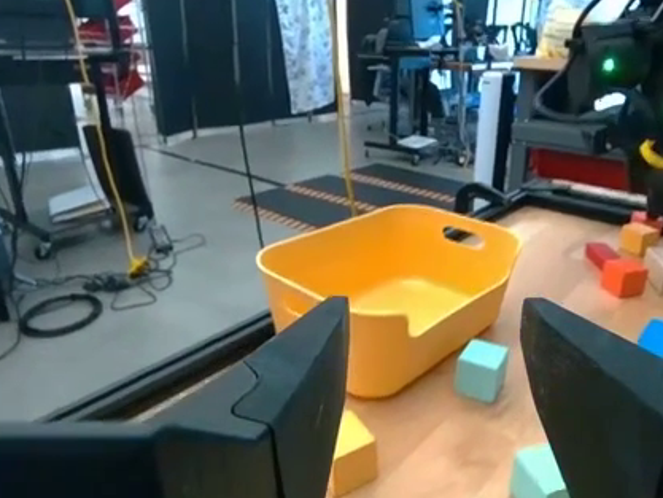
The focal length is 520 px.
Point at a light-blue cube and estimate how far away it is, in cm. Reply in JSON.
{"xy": [480, 374], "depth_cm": 36.0}
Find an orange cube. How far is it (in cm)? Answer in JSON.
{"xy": [625, 272], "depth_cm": 51.0}
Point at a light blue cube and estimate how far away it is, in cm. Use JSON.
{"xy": [660, 334], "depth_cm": 42.7}
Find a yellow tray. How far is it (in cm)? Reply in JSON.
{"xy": [420, 280], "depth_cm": 52.6}
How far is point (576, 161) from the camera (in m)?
2.43
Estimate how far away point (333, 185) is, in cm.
403.1
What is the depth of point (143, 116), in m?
5.27
